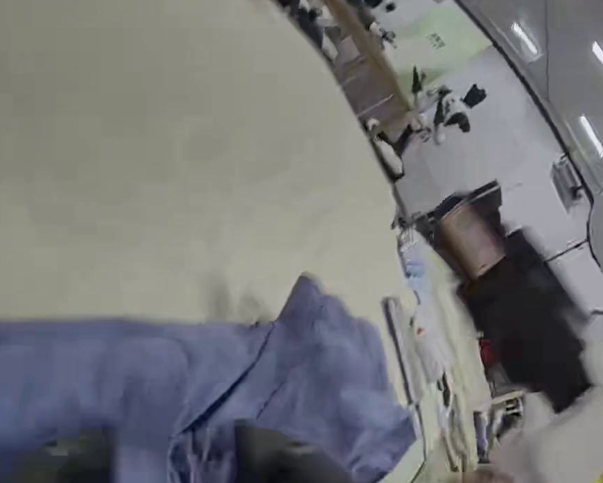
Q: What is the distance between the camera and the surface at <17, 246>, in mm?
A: 136 millimetres.
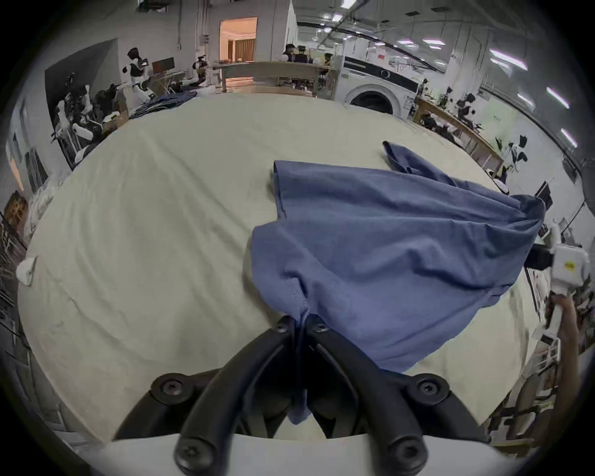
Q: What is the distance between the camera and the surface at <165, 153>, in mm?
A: 250 millimetres.
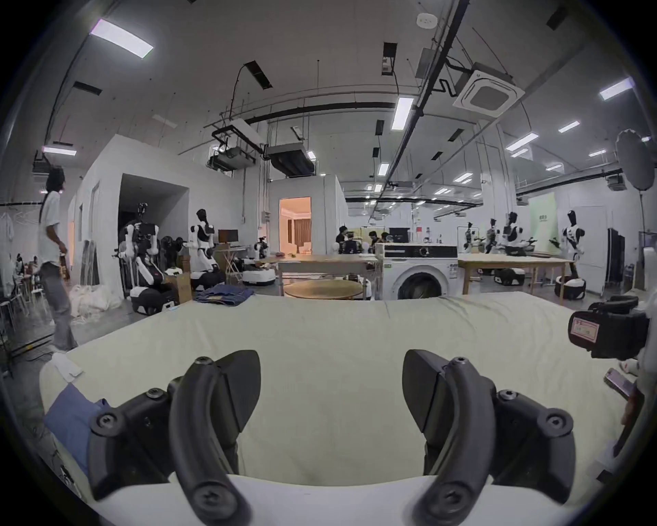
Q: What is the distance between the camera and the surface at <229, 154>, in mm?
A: 4492 millimetres.
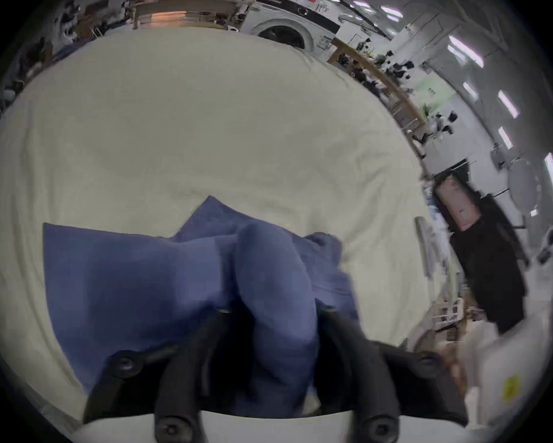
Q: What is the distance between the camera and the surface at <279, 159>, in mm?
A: 194 millimetres.
